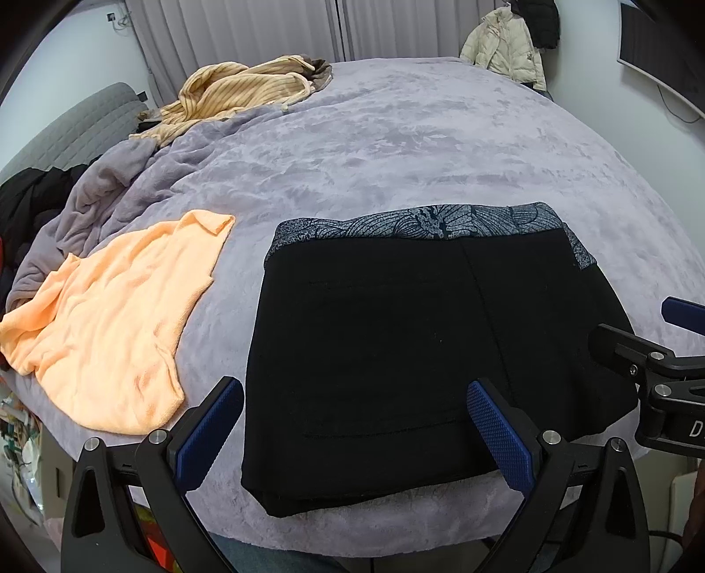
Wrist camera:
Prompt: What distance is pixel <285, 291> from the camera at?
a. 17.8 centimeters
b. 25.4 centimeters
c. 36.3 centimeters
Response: a. 17.8 centimeters

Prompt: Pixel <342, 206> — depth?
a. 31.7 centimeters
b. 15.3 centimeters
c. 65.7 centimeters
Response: a. 31.7 centimeters

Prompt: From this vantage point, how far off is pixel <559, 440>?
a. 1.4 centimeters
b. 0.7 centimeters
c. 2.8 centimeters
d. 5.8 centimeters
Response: d. 5.8 centimeters

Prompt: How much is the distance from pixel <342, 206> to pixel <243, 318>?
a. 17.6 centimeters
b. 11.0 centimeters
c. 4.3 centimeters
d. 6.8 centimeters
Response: a. 17.6 centimeters

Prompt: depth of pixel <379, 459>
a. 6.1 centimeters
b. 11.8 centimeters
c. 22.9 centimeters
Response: b. 11.8 centimeters

